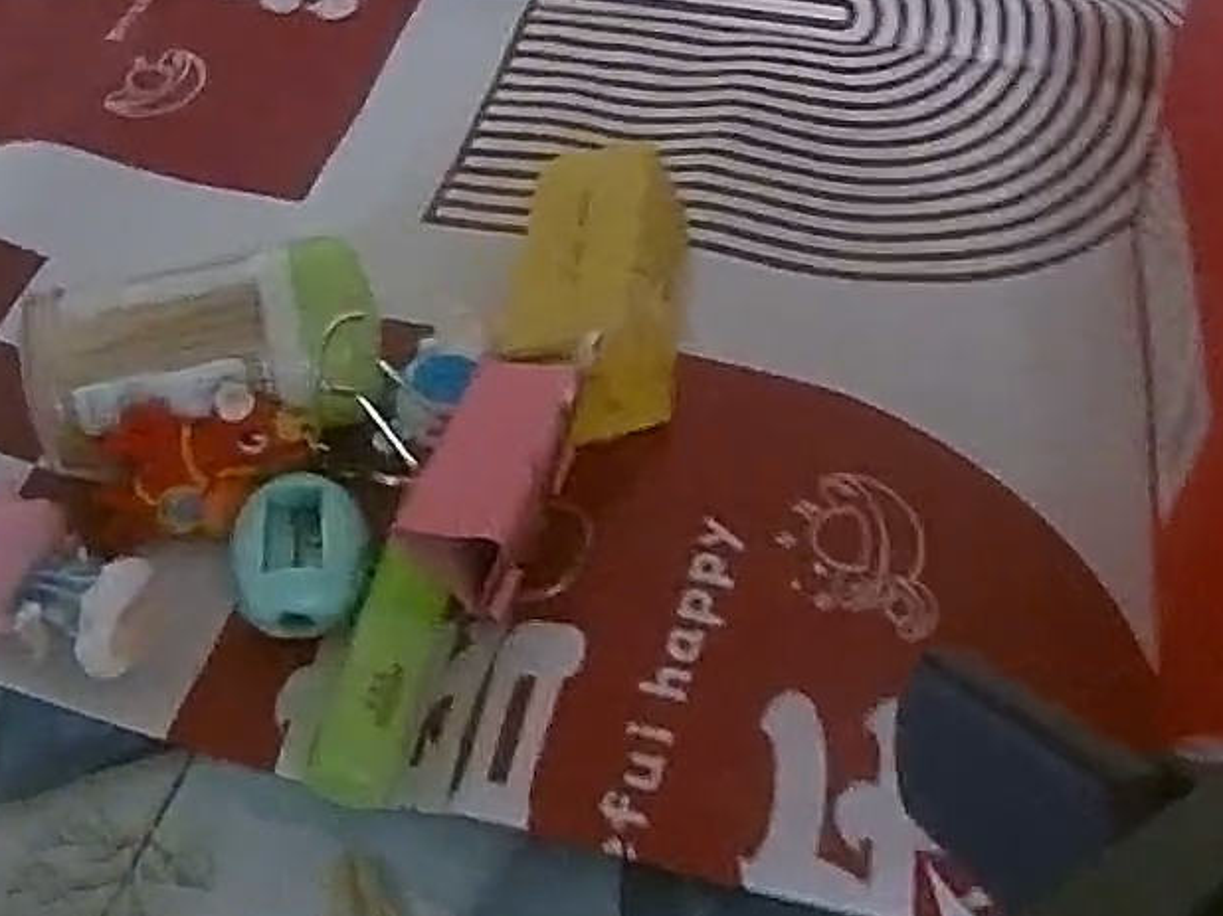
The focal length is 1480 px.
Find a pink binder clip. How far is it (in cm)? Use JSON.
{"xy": [470, 517], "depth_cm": 30.0}
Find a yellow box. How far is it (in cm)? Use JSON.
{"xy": [602, 248], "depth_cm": 34.9}
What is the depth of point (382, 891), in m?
0.278
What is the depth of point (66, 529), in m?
0.331
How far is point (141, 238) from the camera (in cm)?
42.1
